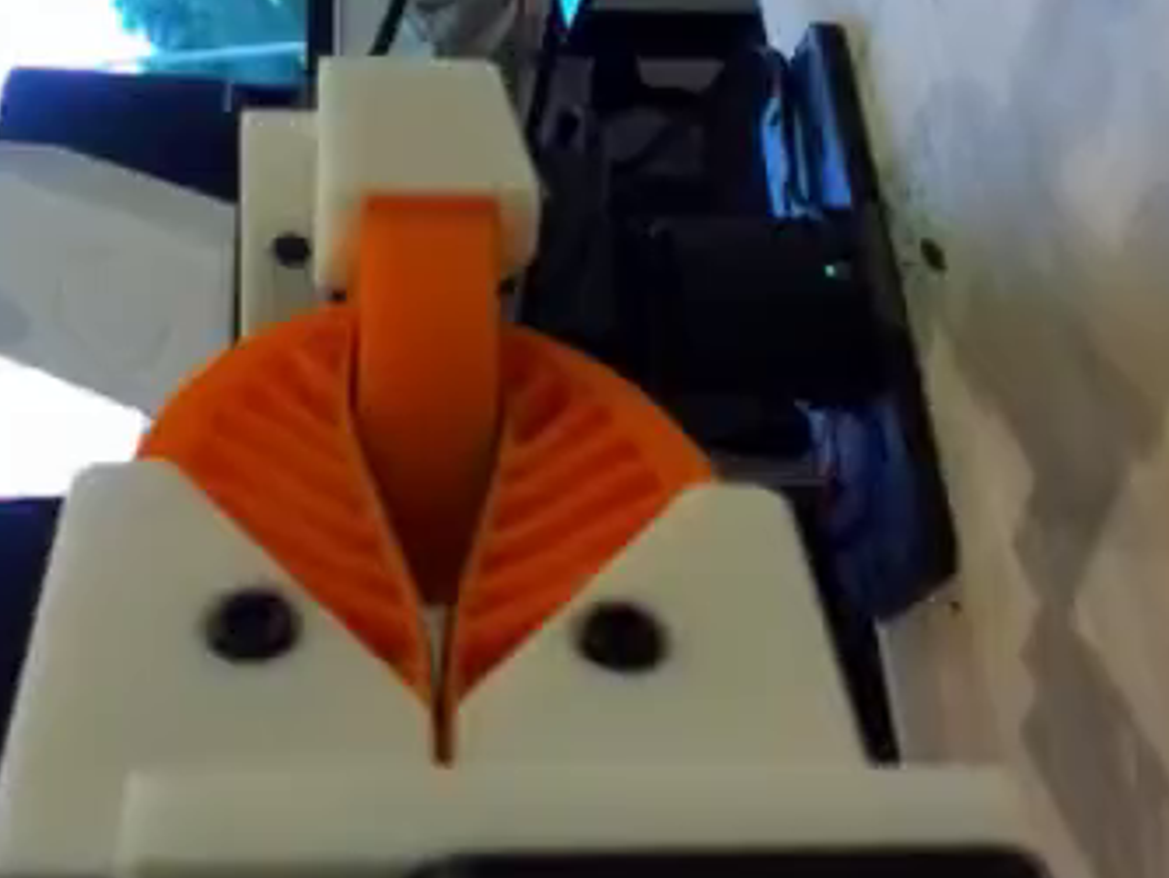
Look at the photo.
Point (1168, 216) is 0 centimetres above the tabletop.
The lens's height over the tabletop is 16 centimetres.
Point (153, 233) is 22 centimetres above the tabletop.
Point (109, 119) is 24 centimetres above the tabletop.
